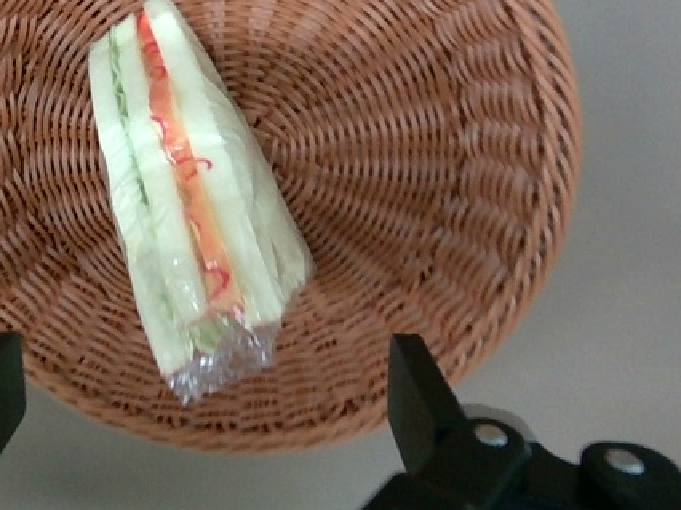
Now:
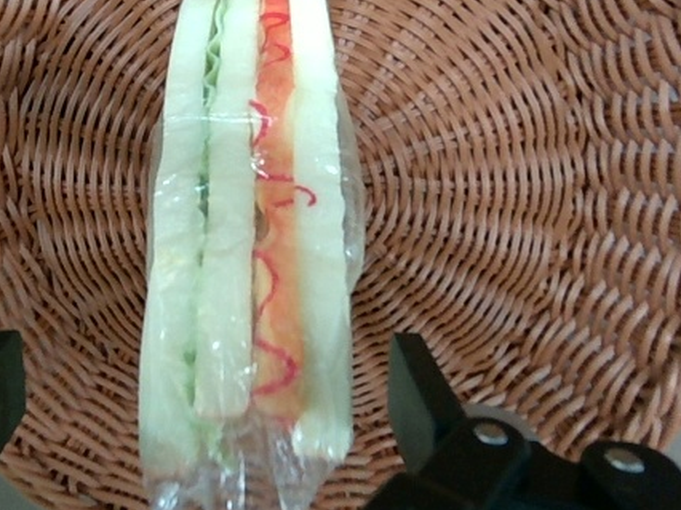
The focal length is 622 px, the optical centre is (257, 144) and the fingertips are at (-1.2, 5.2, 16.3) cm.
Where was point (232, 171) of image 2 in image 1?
[154, 168]
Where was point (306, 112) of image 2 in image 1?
[187, 107]
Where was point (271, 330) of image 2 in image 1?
[206, 258]
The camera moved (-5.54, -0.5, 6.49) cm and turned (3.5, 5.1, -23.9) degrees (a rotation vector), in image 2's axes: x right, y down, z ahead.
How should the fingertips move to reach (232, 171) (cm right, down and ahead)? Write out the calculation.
Match in image 1: (154, 168)
Lens distortion: small
Without the rotation = (154, 168) rotated by (-3.5, -5.1, 23.9) degrees = (89, 150)
Shift in x = 89 - 232 = -143 px
Pixels from centre = 89 - 257 = -168 px
Depth = (focal length · move right - pixels from centre · move ahead) / shift = (622 · (-5.54) - (-168) · 6.49) / (-143) = (-3445.88 - (-1090.32)) / (-143) = -2355.56 / (-143) = 16.5 cm
Right of the camera = (x - centre x) · depth / focal length = (232 - 257) · 16.5 / 622 = -0.7 cm
Down from the camera = (y - centre y) · depth / focal length = (171 - 144) · 16.5 / 622 = 0.7 cm
Offset = (right, down, depth) - fingertips = (-0.7, 0.7, 16.5) - (-1.2, 5.2, 16.3) = (0.5, -4.5, 0.2) cm
Is that point where the fingertips would close? no
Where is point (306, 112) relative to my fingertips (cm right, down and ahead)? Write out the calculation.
Match in image 1: (187, 107)
Lens distortion: small
Without the rotation = (187, 107) rotated by (-3.5, -5.1, 23.9) degrees = (146, 107)
Shift in x = 146 - 306 = -160 px
Pixels from centre = 146 - 257 = -111 px
Depth = (focal length · move right - pixels from centre · move ahead) / shift = (622 · (-5.54) - (-111) · 6.49) / (-160) = (-3445.88 - (-720.39)) / (-160) = -2725.49 / (-160) = 17.0 cm
Right of the camera = (x - centre x) · depth / focal length = (306 - 257) · 17.0 / 622 = 1.3 cm
Down from the camera = (y - centre y) · depth / focal length = (112 - 144) · 17.0 / 622 = -0.9 cm
Offset = (right, down, depth) - fingertips = (1.3, -0.9, 17.0) - (-1.2, 5.2, 16.3) = (2.5, -6.1, 0.7) cm
Is that point where the fingertips would close? no
